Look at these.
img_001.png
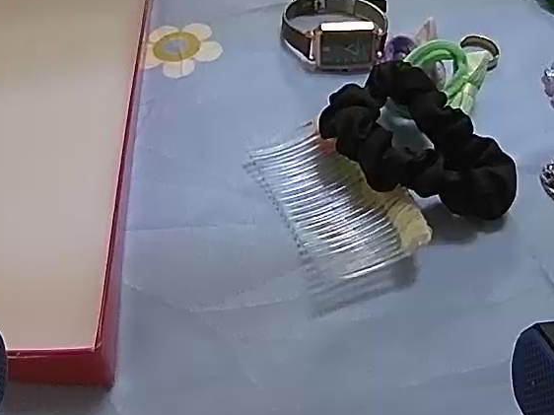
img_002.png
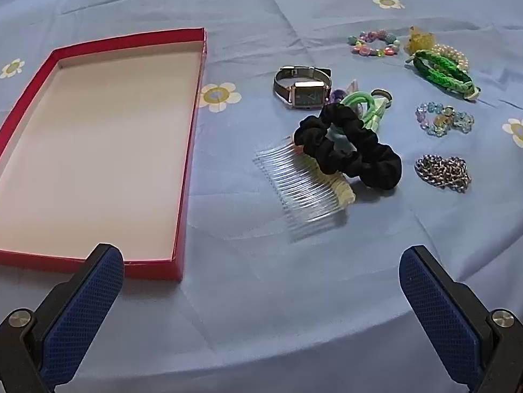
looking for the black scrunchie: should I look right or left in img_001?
Right.
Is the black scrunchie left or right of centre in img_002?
Right.
